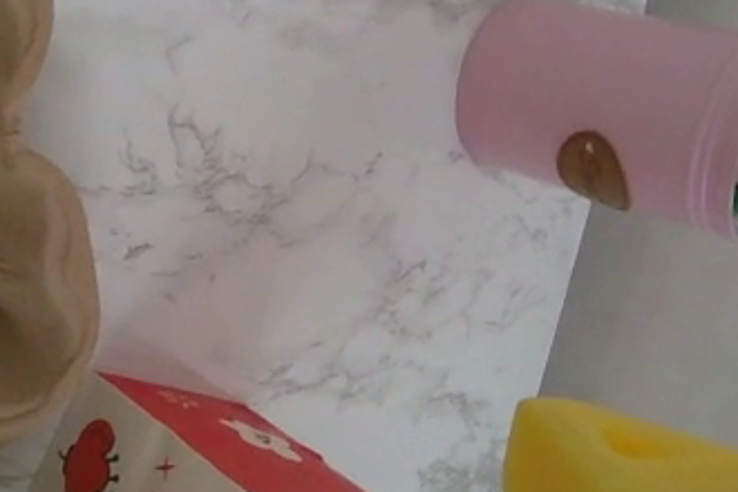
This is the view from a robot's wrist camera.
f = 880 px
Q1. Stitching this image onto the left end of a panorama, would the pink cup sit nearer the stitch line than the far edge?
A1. yes

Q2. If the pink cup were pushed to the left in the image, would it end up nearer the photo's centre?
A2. yes

